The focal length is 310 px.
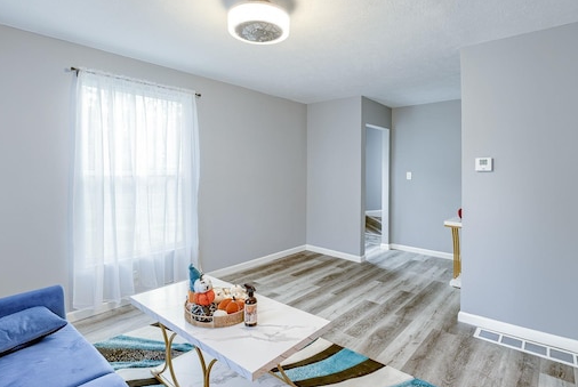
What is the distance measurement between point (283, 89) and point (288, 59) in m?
1.15

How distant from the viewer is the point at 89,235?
2.85 metres

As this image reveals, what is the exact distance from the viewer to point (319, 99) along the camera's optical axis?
4757mm

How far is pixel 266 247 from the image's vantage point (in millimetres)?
4552

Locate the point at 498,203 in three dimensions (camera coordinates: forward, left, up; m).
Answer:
(2.53, -1.73, -0.08)

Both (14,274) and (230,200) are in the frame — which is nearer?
(14,274)

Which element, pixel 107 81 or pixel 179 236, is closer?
pixel 107 81

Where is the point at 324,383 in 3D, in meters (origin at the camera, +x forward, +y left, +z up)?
(1.96, -0.23, -1.18)

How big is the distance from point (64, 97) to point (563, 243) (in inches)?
164

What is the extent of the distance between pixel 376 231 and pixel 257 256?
135 inches

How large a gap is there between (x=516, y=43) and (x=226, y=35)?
232cm

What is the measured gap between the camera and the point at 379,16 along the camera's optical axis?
7.03ft

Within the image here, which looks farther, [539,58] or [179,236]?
[179,236]

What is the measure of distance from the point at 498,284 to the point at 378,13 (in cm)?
235

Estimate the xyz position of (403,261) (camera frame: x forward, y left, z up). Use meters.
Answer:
(4.59, -1.71, -1.01)

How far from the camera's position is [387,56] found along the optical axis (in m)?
2.89

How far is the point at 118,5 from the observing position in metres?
2.06

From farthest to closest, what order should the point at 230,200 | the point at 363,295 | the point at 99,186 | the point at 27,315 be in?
1. the point at 230,200
2. the point at 363,295
3. the point at 99,186
4. the point at 27,315

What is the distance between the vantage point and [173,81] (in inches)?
133

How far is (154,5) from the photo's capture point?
2044 mm

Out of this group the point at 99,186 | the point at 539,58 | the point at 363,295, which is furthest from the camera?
the point at 363,295

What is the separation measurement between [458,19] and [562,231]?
1.74 meters

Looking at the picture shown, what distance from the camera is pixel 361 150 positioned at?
14.6 feet
